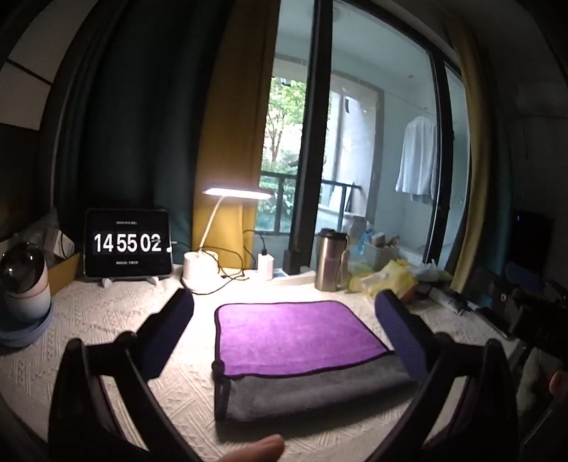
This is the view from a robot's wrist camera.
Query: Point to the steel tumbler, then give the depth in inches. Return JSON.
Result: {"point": [330, 261], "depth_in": 21.6}
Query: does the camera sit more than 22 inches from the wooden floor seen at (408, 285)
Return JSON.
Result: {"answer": null}
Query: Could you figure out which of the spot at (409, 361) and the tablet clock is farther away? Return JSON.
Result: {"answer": "tablet clock"}
